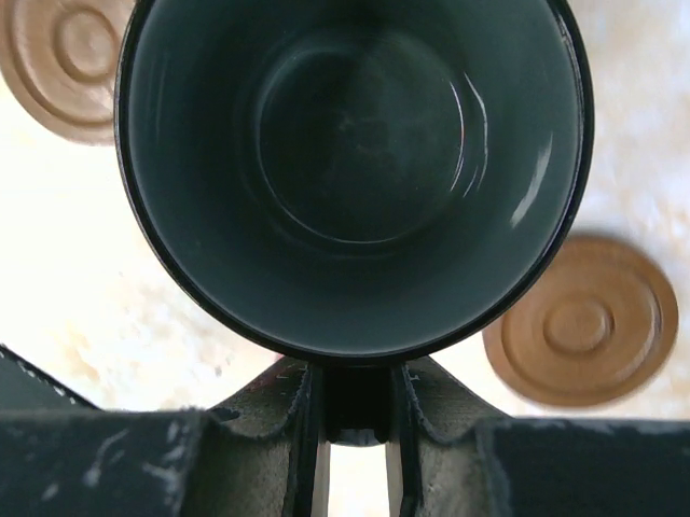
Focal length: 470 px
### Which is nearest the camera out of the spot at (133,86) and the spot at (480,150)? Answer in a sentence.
In this photo, of the spot at (133,86) and the spot at (480,150), the one closer to the camera is the spot at (133,86).

